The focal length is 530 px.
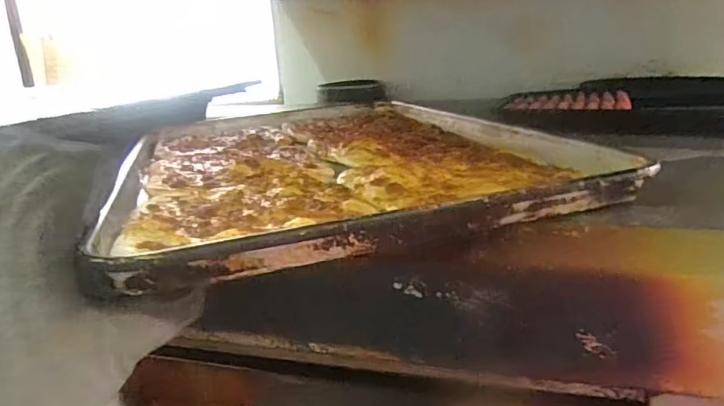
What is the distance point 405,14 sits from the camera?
1275 millimetres

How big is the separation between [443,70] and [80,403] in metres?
1.193

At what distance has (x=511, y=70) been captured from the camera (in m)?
1.294

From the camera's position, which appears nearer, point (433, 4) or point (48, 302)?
point (48, 302)

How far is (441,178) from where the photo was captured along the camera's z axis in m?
0.429

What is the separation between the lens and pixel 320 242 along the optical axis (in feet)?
1.042

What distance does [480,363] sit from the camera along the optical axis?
42.5 centimetres

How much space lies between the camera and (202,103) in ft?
3.344

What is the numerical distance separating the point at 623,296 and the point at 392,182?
18.8cm

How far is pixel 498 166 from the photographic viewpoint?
1.534 ft

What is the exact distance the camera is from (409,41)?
4.295ft

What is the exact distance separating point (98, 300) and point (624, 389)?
14.44 inches

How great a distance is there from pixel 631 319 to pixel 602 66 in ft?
3.207

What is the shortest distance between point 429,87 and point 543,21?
309mm

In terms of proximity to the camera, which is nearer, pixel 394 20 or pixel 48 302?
pixel 48 302

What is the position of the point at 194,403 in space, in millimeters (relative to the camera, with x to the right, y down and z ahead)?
(-170, 204, 534)

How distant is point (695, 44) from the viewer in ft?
3.480

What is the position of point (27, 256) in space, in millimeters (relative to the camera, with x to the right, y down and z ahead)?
(-179, 29, 281)

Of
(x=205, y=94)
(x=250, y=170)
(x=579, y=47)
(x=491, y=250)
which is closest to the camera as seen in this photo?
(x=491, y=250)

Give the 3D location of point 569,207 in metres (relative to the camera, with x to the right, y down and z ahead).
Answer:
(0.145, 0.003, 0.368)

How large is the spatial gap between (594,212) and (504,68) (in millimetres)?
1002

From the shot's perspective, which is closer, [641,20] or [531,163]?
[531,163]

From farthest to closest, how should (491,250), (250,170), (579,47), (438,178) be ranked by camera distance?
1. (579,47)
2. (250,170)
3. (438,178)
4. (491,250)
